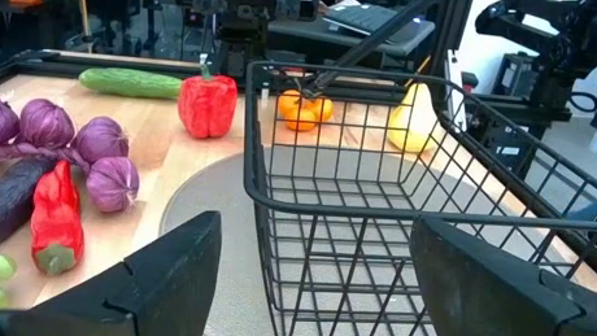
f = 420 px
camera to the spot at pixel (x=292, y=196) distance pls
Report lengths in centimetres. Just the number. 51.1
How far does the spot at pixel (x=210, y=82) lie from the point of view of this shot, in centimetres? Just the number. 57.7
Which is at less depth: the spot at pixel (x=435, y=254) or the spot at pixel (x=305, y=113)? spot at pixel (x=435, y=254)
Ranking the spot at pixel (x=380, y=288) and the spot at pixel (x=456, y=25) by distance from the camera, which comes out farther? spot at pixel (x=456, y=25)
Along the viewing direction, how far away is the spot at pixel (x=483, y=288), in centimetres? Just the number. 7.6
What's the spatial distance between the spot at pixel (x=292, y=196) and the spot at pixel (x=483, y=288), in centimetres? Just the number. 43.7
